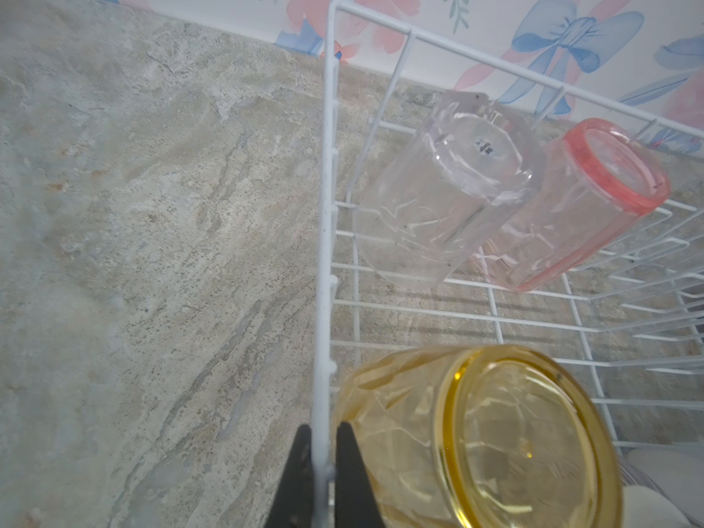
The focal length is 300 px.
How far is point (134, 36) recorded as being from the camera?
9.92 inches

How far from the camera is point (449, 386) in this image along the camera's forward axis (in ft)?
0.320

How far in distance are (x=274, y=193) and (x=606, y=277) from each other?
34.6cm

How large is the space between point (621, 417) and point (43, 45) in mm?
555

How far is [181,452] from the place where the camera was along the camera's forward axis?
152mm

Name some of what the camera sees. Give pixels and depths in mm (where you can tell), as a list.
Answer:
- clear tumbler [441, 192]
- yellow tumbler [476, 438]: 95 mm

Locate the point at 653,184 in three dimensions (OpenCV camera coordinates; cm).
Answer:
(16.7, -4.1, 18.6)

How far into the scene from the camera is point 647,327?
0.325 metres

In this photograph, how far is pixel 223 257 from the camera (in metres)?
0.202

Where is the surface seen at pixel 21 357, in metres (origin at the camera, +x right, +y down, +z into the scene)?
(-0.181, 0.047, 0.141)

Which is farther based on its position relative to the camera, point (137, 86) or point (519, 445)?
point (137, 86)

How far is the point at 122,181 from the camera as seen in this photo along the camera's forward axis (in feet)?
0.649

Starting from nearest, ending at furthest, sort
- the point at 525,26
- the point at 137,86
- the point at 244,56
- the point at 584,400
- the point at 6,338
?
the point at 584,400
the point at 6,338
the point at 137,86
the point at 244,56
the point at 525,26

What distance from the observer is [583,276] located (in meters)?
0.324

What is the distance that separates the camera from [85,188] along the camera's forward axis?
0.187m

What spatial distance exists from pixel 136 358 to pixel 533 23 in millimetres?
489

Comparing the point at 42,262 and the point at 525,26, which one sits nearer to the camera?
the point at 42,262
